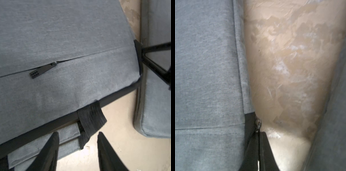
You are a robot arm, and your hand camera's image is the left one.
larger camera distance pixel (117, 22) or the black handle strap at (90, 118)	pixel (117, 22)
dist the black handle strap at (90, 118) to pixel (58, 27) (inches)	5
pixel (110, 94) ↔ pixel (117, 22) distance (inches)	5
